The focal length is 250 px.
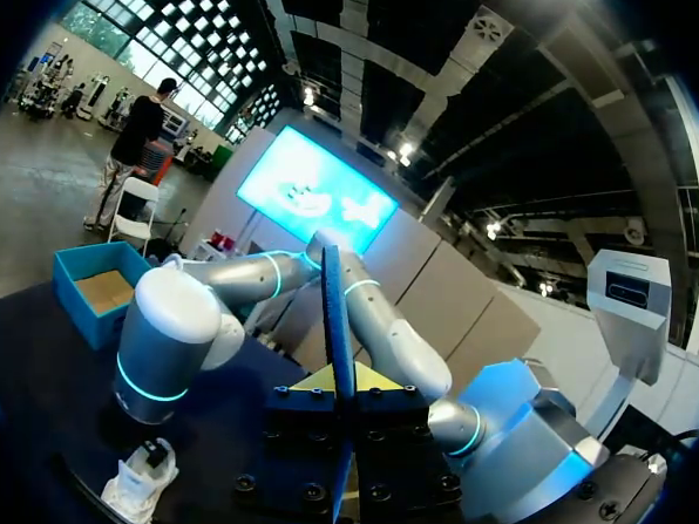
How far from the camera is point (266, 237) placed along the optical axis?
7.580 ft

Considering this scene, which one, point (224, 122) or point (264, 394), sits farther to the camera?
point (224, 122)

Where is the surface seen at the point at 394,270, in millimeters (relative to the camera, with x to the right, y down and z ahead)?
(400, 72, 2176)

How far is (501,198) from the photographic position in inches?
216.41

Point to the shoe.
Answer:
(141, 489)

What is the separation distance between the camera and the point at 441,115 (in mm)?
4639

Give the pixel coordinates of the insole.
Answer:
(337, 321)

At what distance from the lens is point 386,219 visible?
5.911 ft

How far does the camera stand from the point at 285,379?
3.135 feet

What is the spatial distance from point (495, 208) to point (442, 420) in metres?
6.762

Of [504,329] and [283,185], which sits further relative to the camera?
[504,329]

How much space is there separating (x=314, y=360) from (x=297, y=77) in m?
7.773

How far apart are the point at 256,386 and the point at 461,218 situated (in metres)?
7.567

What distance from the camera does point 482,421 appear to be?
1.260 feet

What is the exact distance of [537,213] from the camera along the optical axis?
4.845 metres

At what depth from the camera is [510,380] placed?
0.408 meters

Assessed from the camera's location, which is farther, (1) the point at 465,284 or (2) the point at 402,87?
(2) the point at 402,87

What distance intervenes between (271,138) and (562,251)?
6.607 metres

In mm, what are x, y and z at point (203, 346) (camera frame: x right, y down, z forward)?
(-131, 75, 186)
